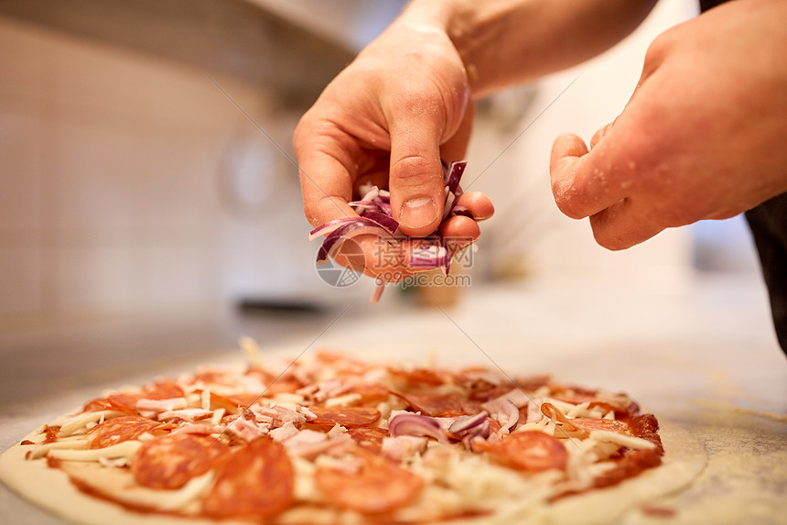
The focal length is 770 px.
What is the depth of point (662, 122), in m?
0.380
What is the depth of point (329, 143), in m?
0.513
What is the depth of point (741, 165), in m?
0.375
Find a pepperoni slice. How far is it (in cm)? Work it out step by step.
Location: (370, 486)
Endpoints: (317, 485), (422, 486)
Apparent size = sqrt((422 - 317)^2 + (486 - 485)^2) = 105 px
Real size ≈ 4.6 cm
Distance = focal length * real size / apparent size = 770 * 4.6 / 105 = 33.7 cm
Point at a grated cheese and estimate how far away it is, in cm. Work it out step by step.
Location: (98, 452)
Endpoints: (49, 456), (141, 445)
Apparent size = sqrt((141 - 49)^2 + (456 - 445)^2) = 93 px
Real size ≈ 4.6 cm
Distance = focal length * real size / apparent size = 770 * 4.6 / 93 = 38.1 cm
